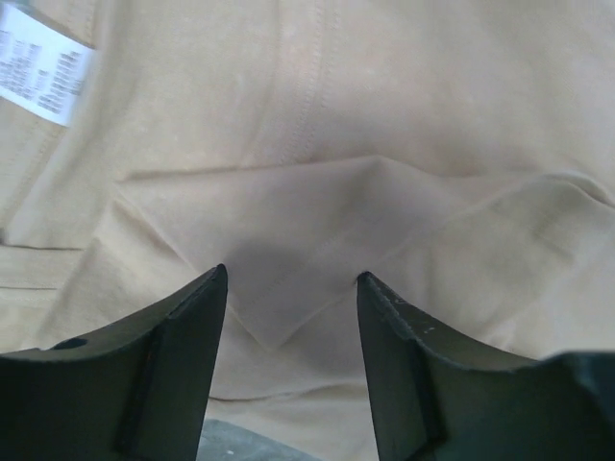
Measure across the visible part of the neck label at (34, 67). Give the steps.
True span ≈ 3.1 cm
Edge pixels: (16, 104), (53, 30)
Span in the image = √((53 - 16)² + (104 - 30)²) = 83 px
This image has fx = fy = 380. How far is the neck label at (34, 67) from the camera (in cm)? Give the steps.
Depth = focal length × true span / span in the image = 380 × 3.1 / 83 = 14.2 cm
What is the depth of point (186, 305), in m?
0.102
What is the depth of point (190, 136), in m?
0.149
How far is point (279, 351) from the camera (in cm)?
18.3
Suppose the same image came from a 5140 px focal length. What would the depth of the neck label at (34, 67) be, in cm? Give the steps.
Depth = focal length × true span / span in the image = 5140 × 3.1 / 83 = 192.0 cm
